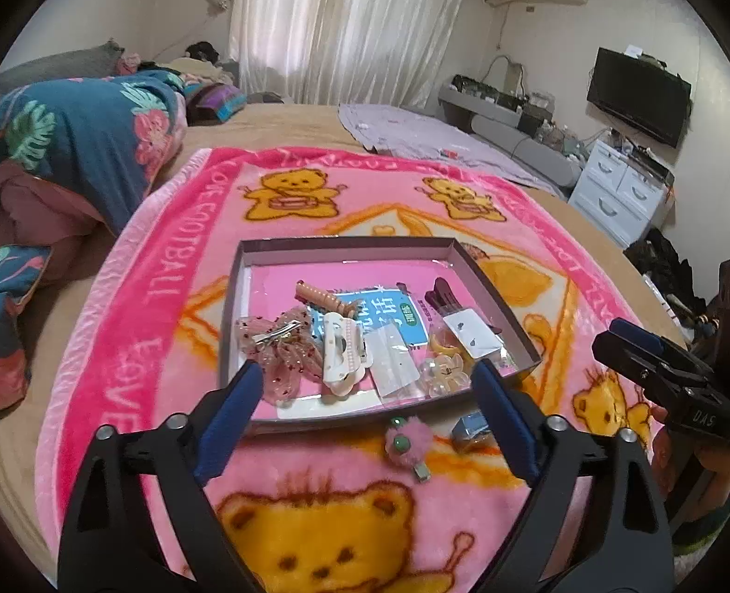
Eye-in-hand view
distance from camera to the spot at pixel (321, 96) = 2.14 m
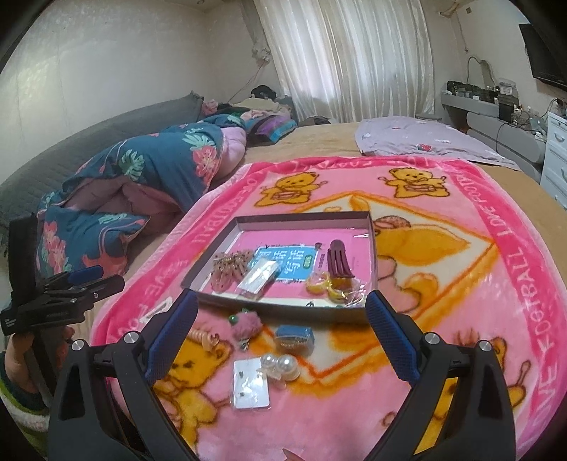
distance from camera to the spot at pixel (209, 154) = 0.69 m
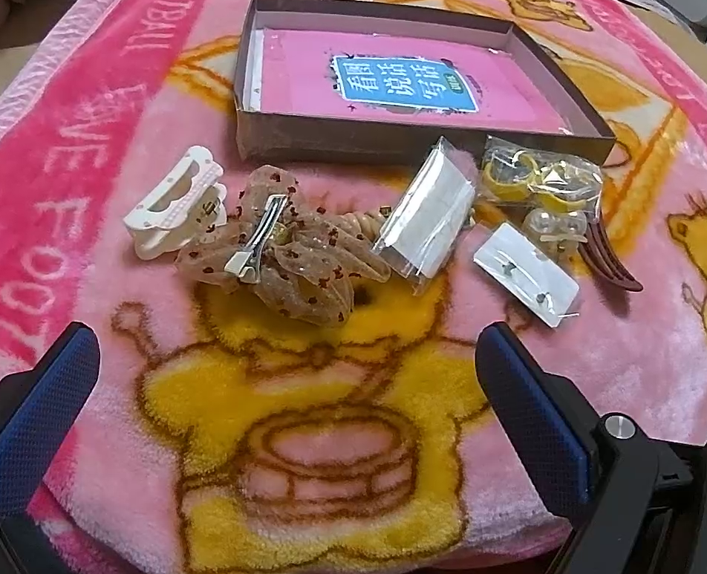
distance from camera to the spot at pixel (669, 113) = 0.47 m
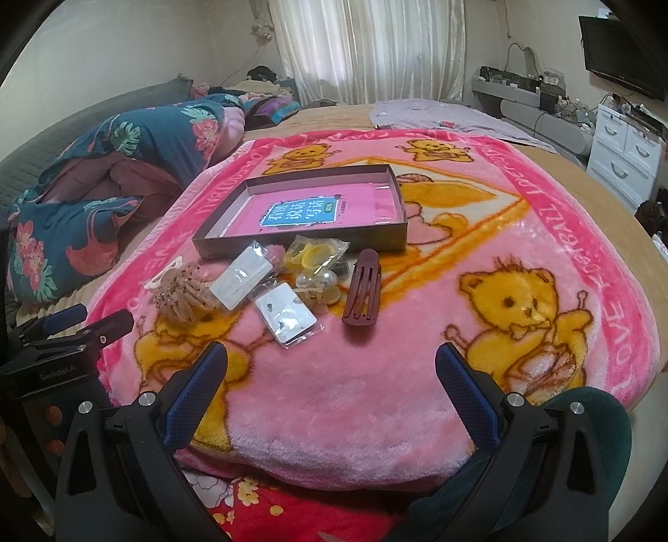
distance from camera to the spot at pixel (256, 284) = 0.27 m
